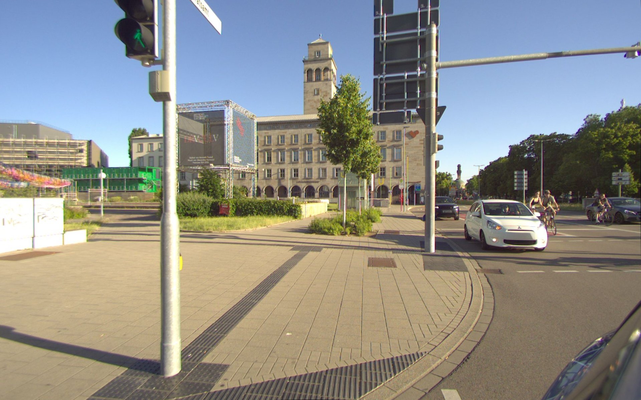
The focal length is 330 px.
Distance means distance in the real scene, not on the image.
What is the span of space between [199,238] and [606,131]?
80.3 m

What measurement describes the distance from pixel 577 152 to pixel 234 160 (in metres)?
71.8

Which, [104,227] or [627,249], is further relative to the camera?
[104,227]

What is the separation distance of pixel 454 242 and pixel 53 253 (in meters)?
11.9

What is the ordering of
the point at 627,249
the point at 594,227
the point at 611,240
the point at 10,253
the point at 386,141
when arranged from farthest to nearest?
the point at 386,141
the point at 594,227
the point at 611,240
the point at 627,249
the point at 10,253

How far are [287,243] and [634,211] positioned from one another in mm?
18692

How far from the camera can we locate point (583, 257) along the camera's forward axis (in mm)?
8175

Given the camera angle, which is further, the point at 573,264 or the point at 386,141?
the point at 386,141

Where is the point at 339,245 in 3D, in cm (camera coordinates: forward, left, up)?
(999, -70, -144)

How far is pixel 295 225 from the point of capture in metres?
15.8

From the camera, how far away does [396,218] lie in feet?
71.5

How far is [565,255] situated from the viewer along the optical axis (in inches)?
334

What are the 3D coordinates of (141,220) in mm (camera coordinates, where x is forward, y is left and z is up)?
(21903, 11561, -1517)

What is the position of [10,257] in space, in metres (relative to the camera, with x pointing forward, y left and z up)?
(7.95, 7.33, -1.42)

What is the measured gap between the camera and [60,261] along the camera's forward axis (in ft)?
24.9

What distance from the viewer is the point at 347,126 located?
13.2 metres

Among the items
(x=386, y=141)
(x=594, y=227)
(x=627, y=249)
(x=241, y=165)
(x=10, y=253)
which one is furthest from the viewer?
(x=386, y=141)

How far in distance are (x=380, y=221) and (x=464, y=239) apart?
8271 millimetres

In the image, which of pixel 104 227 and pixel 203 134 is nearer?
pixel 104 227

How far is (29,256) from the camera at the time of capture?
8.09 metres

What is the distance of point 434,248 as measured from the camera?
936 centimetres

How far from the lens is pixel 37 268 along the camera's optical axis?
22.3 feet

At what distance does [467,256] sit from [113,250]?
9.42 m
